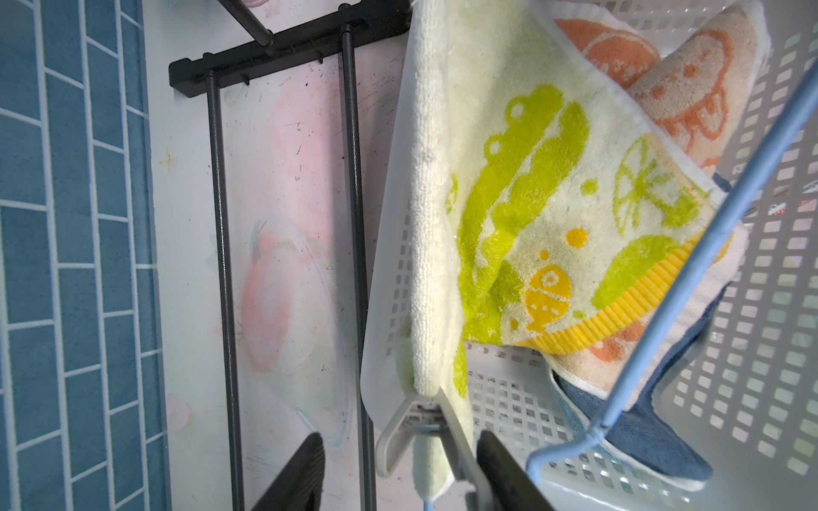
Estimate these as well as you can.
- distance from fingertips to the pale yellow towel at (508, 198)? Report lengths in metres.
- 0.158 metres away.
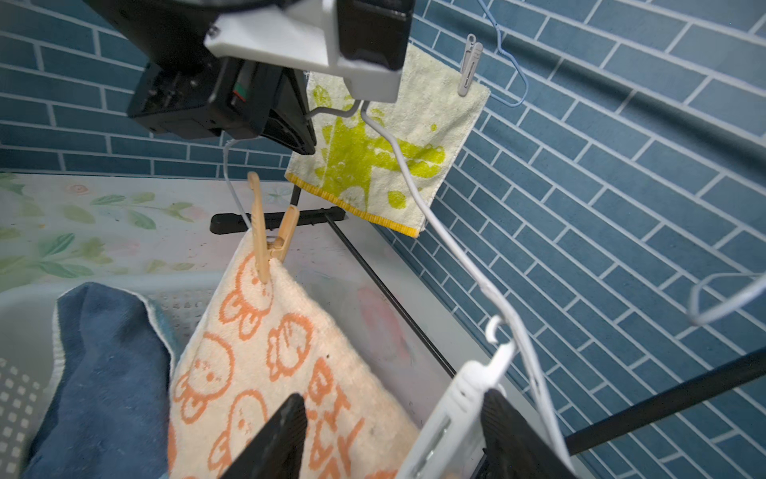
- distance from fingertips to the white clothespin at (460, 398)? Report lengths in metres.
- 0.026 metres away.
